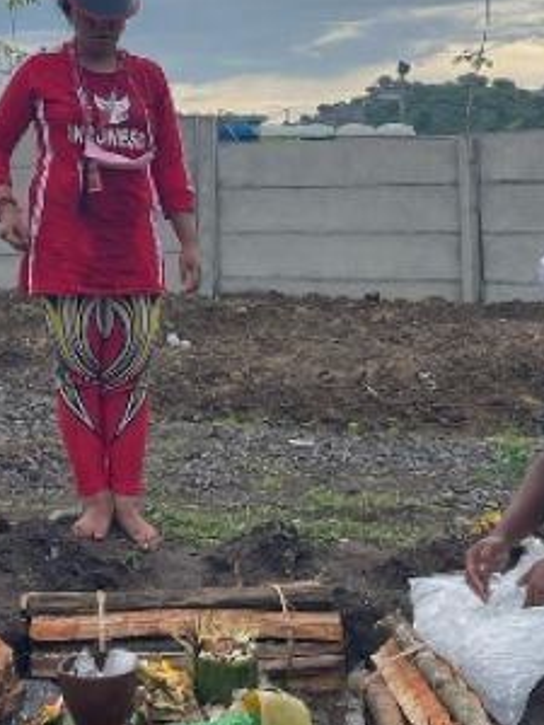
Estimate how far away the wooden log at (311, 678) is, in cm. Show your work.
Edge pixels: (265, 675), (347, 676)
Real size: about 23.2 cm
Size in pixels = sqrt((347 - 265)^2 + (676 - 675)^2) = 82 px
Focal length: about 1550 px
Distance = focal length * real size / size in pixels = 1550 * 23.2 / 82 = 438.5 cm
